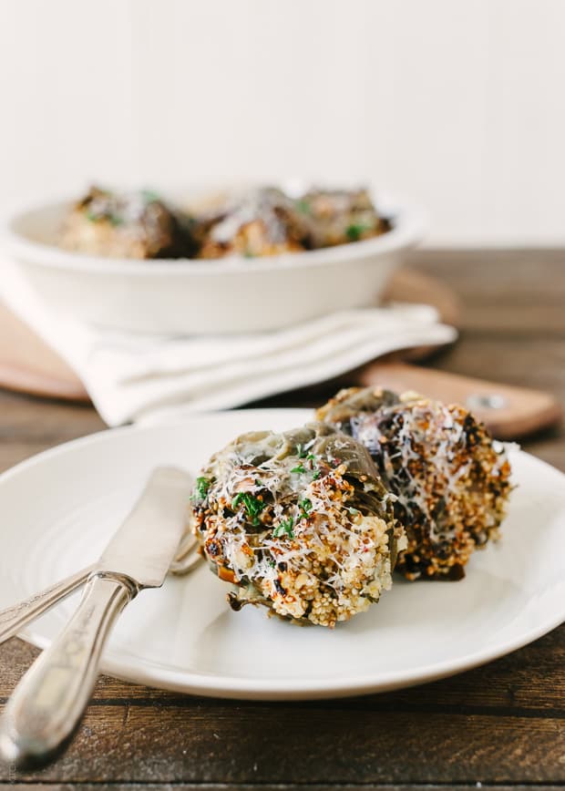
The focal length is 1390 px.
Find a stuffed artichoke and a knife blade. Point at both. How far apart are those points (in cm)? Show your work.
Stuffed artichoke: pixel (298, 524), depth ≈ 54.8 cm
Knife blade: pixel (143, 534), depth ≈ 61.3 cm
Offset in the image plane ≈ 6.8 cm
Depth offset = 61.3 - 54.8 = 6.5 cm
Distance = √(offset in the image plane² + depth offset²) = √(6.8² + 6.5²) = 9.4 cm
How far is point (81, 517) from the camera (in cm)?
65.4
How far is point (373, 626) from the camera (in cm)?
57.0
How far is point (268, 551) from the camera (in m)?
0.55
